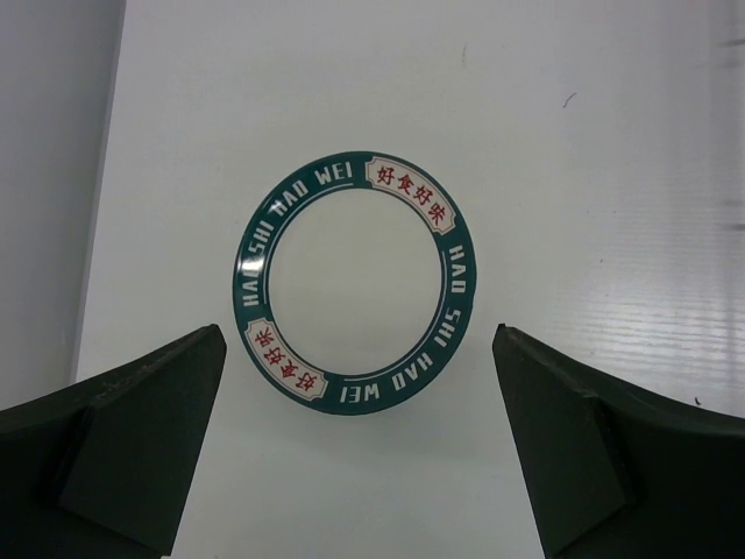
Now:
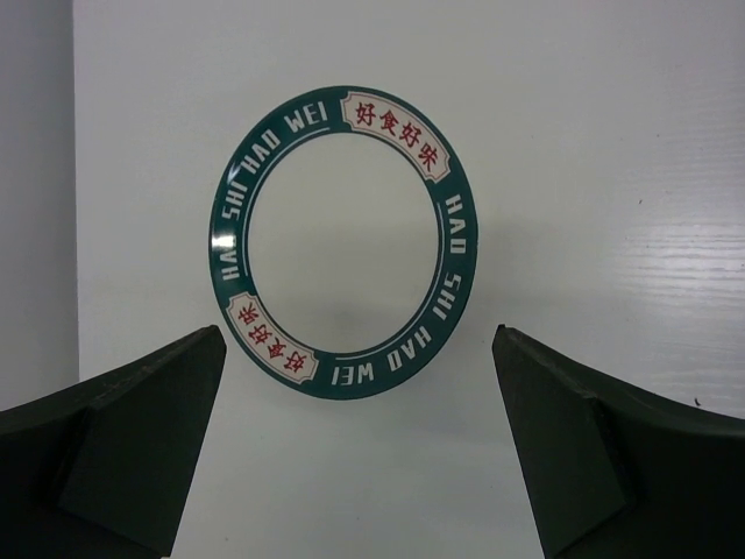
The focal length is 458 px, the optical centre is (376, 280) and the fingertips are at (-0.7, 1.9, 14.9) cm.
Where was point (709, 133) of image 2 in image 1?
[651, 213]
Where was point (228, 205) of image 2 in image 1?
[255, 241]
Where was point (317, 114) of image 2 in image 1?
[343, 172]
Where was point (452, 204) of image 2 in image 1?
[455, 252]
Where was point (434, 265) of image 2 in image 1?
[437, 301]
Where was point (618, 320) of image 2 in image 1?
[585, 353]
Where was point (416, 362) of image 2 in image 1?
[418, 383]
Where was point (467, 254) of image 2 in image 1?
[466, 293]
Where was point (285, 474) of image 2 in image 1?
[285, 489]
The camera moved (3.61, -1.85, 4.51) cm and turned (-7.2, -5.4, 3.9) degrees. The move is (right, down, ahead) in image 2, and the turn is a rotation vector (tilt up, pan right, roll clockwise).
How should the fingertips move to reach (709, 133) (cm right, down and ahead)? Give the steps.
In image 1: (651, 213)
Lens distortion: small
Without the rotation = (651, 213) rotated by (7.2, 5.4, -3.9) degrees = (715, 124)
Parallax in y = 124 - 133 = -9 px, too small to triangulate
Depth: about 19.8 cm
Right of the camera: about 14.6 cm
Down from the camera: about -6.4 cm
From the fingertips = (right, down, depth) - fingertips = (14.6, -6.4, 19.8) - (-0.7, 1.9, 14.9) = (15.3, -8.3, 4.9) cm
Between the fingers? no
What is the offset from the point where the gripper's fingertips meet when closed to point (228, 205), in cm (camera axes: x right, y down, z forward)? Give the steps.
In image 1: (255, 241)
Lens distortion: small
Without the rotation = (255, 241) rotated by (7.2, 5.4, -3.9) degrees = (294, 190)
Parallax in x = 294 - 228 = 66 px
Pixels from centre = 294 - 376 = -82 px
Depth = (focal length * move right - pixels from centre * move ahead) / parallax = (458 * 3.61 - (-82) * 4.51) / 66 = (1653.38 - (-369.82)) / 66 = 2023.2 / 66 = 30.7 cm
Right of the camera = (x - centre x) * depth / focal length = (228 - 376) * 30.7 / 458 = -9.9 cm
Down from the camera = (y - centre y) * depth / focal length = (205 - 280) * 30.7 / 458 = -5.0 cm
From the fingertips = (right, down, depth) - fingertips = (-9.9, -5.0, 30.7) - (-0.7, 1.9, 14.9) = (-9.2, -6.9, 15.8) cm
Between the fingers? no
